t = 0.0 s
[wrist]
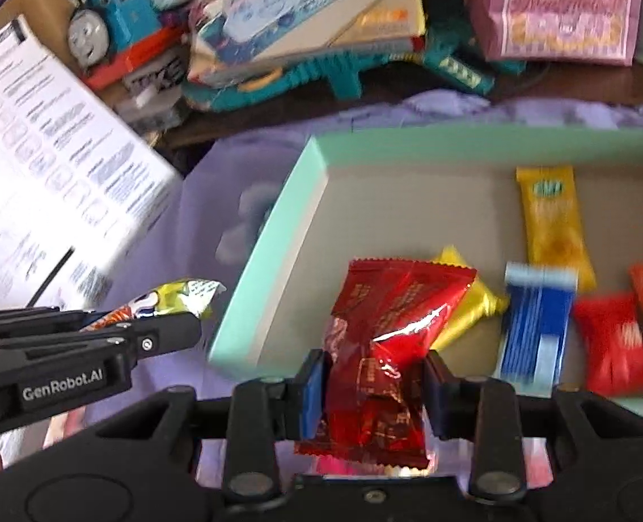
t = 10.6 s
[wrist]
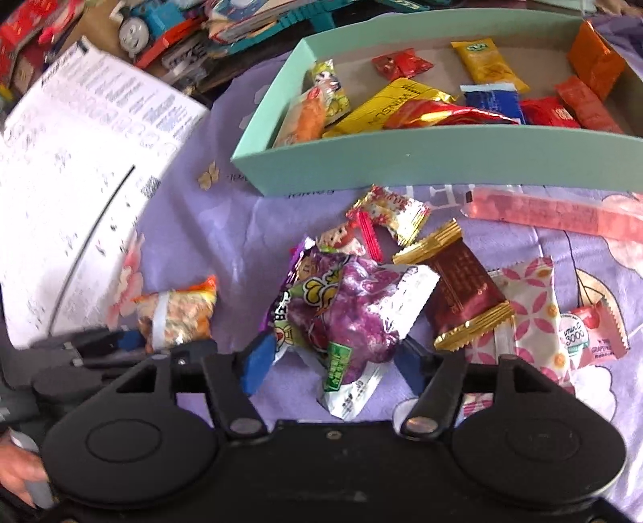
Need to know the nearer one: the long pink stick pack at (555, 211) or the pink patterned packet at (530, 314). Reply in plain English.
Closer: the pink patterned packet
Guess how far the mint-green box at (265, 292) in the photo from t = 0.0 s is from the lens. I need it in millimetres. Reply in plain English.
Looks like 348 mm.
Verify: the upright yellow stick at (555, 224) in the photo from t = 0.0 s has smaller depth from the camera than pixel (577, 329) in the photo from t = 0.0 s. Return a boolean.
False
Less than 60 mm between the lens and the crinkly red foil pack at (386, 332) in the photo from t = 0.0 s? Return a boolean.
False
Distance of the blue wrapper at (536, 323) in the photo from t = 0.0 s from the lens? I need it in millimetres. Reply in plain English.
249 mm from the camera.
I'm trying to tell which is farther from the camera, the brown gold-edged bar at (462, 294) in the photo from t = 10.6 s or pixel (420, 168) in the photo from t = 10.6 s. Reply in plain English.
I think pixel (420, 168) in the photo from t = 10.6 s.
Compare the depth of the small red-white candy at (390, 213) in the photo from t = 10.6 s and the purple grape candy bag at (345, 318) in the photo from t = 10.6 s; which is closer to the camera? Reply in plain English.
The closer one is the purple grape candy bag.
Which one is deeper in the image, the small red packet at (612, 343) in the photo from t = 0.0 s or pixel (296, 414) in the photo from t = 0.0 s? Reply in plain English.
That would be the small red packet at (612, 343) in the photo from t = 0.0 s.
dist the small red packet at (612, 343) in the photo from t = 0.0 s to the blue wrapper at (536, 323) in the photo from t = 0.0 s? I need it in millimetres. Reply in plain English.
~55 mm
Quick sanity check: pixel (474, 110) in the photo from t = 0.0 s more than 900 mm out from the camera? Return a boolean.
False
